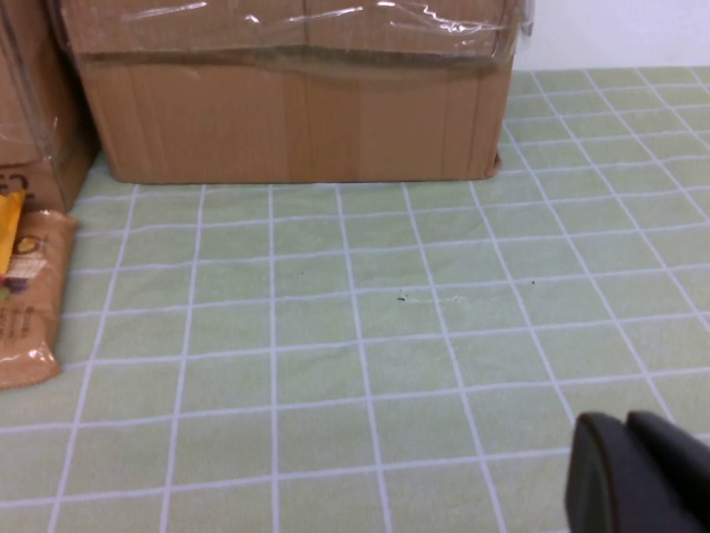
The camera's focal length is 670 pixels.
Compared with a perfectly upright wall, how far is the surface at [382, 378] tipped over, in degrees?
90

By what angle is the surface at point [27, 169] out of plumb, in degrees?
8

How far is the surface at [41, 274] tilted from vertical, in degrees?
80

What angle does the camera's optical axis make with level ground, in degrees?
40

